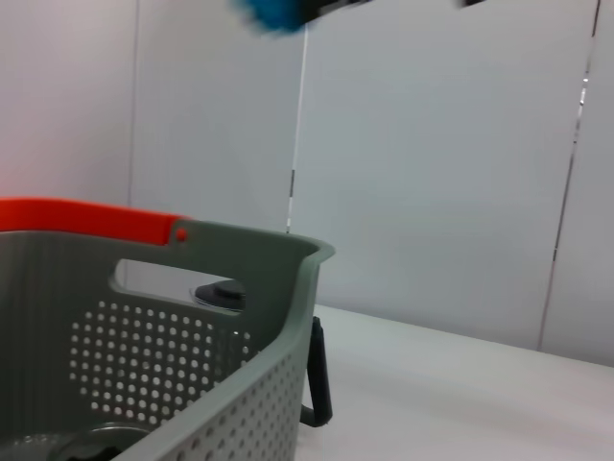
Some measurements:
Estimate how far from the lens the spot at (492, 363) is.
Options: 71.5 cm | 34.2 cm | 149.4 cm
71.5 cm

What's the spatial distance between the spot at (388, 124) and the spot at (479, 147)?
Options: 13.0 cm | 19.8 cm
13.0 cm

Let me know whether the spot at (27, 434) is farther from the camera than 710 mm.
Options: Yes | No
No

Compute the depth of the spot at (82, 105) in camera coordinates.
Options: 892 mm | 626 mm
892 mm

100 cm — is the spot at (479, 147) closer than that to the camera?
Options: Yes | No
Yes

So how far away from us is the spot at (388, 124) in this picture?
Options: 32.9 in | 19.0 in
32.9 in

